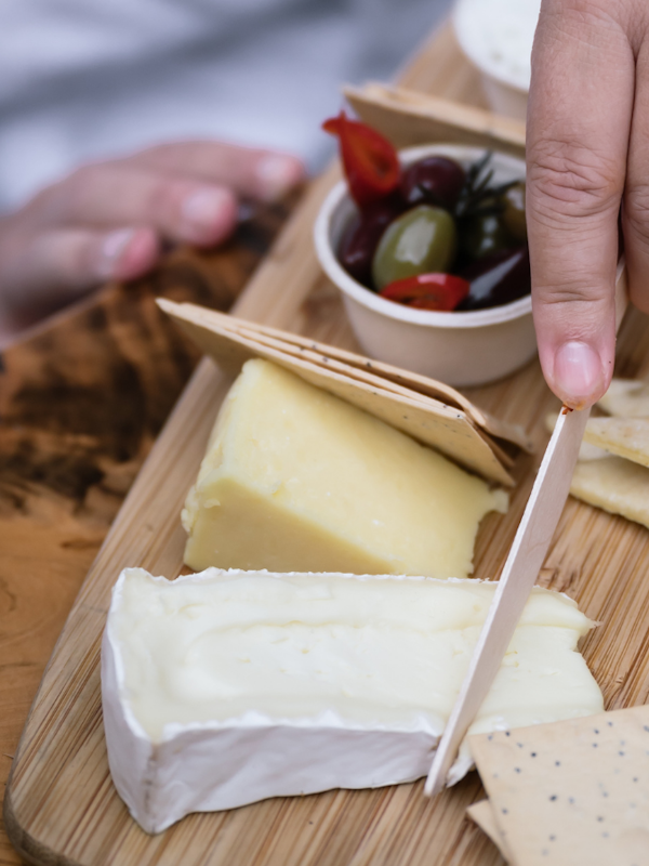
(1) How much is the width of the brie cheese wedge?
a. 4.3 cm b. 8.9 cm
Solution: a
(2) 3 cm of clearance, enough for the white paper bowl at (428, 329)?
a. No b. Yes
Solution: a
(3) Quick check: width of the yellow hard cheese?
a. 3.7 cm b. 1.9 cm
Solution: a
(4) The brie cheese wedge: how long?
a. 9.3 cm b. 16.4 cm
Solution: a
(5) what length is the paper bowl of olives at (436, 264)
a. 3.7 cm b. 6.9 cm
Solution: b
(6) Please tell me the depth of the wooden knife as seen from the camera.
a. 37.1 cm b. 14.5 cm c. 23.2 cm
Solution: c
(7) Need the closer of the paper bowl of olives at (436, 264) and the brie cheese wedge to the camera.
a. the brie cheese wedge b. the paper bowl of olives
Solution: a
